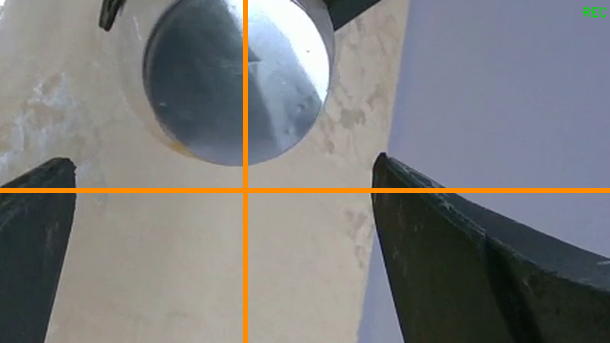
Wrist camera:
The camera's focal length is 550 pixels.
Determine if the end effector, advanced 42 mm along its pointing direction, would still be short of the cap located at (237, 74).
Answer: No
